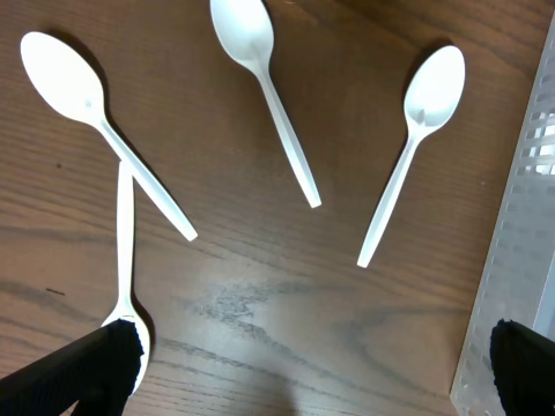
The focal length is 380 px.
### What is the true 3D distance from the surface at (516, 145) to the surface at (13, 133), in centimeters? Format: JSON
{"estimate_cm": 36.4}

### From where this photo was taken, how far away is the surface at (516, 145), in centimeters? Format: JSON
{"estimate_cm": 26.9}

### Camera distance of the surface at (259, 298), in centimeters? Format: JSON
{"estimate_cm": 28.3}

### Camera-to-surface at (13, 133) range, in centimeters? Format: JSON
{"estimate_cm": 27.6}

### How far is the surface at (279, 42) from me, looking through this camera, in centimeters? Format: JSON
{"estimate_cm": 26.7}

### How distant is the surface at (527, 199) from the surface at (174, 165), in centimeters? Format: JSON
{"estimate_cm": 24.6}

### Straight-line distance, the surface at (279, 42) to the surface at (259, 298), in centimeters? Format: JSON
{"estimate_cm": 18.7}

